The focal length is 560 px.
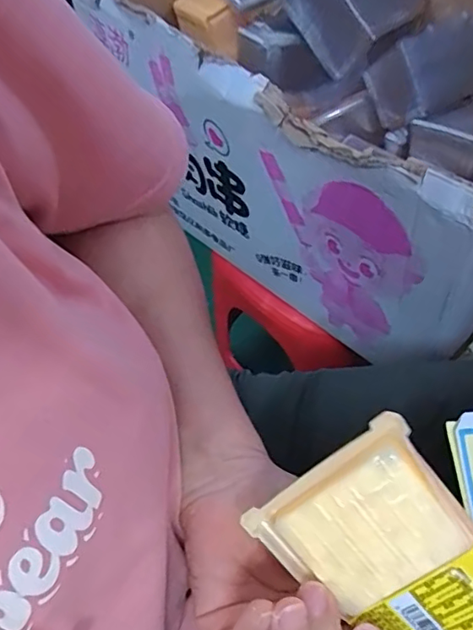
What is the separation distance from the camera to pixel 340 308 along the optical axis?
2.095 ft

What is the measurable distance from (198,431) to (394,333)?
1.185 ft

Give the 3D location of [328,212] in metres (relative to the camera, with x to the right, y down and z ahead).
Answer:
(0.088, -0.091, 0.528)

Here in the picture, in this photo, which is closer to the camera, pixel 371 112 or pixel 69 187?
pixel 69 187

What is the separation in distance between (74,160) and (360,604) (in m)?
0.222

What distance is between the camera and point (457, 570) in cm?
19.1

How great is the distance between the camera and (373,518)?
7.91 inches

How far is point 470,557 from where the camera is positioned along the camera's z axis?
0.189 meters

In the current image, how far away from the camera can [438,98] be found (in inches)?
28.35

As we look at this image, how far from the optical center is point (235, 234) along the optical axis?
2.315ft

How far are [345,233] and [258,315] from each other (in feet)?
0.875

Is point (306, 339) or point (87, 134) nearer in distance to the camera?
point (87, 134)

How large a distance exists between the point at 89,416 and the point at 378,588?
0.130 metres

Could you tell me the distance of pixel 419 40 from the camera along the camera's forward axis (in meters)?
0.697

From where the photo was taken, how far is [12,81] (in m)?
0.224

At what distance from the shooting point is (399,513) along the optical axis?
197mm

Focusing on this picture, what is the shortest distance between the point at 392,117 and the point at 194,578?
0.613 metres

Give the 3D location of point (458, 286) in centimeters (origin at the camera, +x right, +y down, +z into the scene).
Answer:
(19.5, -2.3, 47.2)

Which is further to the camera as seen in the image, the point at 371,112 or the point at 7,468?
the point at 371,112

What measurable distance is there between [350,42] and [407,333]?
36.0 cm

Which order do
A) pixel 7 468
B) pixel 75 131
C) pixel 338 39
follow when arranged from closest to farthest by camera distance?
1. pixel 7 468
2. pixel 75 131
3. pixel 338 39

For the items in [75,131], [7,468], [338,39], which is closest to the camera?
[7,468]

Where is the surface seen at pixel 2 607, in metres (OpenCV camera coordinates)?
(-0.079, 0.101, 0.188)
